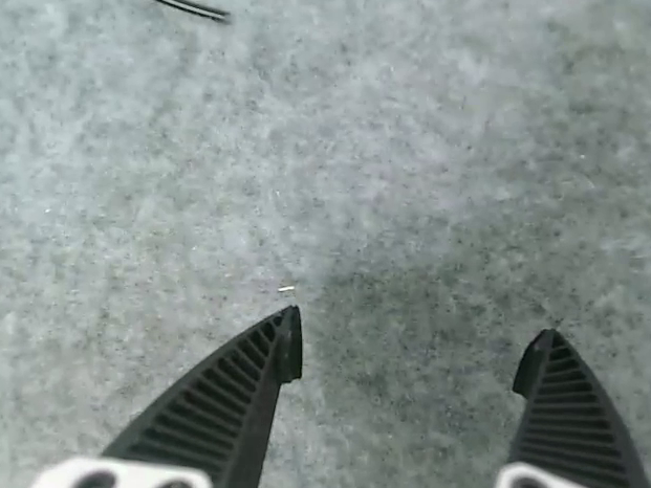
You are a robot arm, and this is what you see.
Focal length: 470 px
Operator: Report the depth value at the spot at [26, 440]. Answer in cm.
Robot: approximately 14.4 centimeters
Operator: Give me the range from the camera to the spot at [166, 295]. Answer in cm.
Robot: approximately 14.4 centimeters
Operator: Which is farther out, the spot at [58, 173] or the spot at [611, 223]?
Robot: the spot at [58, 173]
